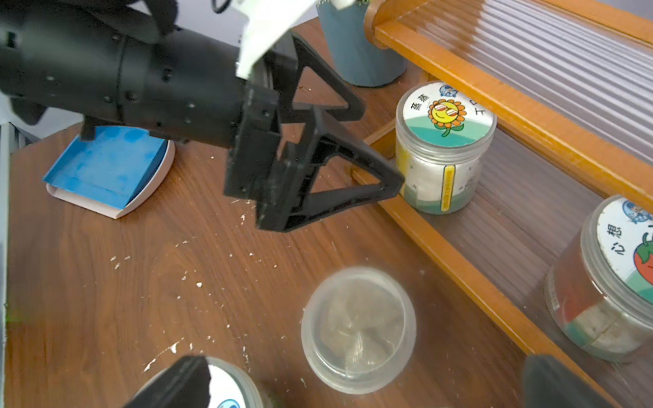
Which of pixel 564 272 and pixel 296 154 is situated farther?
pixel 564 272

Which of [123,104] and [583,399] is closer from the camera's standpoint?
[583,399]

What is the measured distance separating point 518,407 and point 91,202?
1.555 feet

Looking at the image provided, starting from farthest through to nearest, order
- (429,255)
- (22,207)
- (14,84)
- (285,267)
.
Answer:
(22,207) → (285,267) → (429,255) → (14,84)

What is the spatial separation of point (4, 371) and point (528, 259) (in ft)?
1.584

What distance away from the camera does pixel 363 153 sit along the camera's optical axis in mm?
192

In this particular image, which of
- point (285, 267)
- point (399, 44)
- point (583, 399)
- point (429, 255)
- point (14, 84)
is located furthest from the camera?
point (285, 267)

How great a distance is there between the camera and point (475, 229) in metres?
0.337

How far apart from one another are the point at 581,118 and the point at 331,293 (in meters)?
0.201

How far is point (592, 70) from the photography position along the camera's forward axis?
0.710ft

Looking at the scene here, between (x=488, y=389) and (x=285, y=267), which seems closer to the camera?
(x=488, y=389)

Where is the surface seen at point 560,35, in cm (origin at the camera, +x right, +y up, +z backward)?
(17.9, 12.0, -24.1)

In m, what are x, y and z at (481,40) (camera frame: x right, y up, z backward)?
(0.121, 0.118, -0.249)

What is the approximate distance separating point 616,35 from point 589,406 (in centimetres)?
27.9

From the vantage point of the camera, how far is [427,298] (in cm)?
31.2

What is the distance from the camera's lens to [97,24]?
16.5 cm

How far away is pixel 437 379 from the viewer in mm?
277

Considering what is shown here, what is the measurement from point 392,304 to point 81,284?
32.0cm

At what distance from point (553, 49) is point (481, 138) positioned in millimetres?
77

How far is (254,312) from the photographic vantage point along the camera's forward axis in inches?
13.02

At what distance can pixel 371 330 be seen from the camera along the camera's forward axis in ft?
0.809

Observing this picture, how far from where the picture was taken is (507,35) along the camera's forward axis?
250mm

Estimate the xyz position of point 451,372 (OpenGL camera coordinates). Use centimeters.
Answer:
(10.3, -12.6, -27.8)
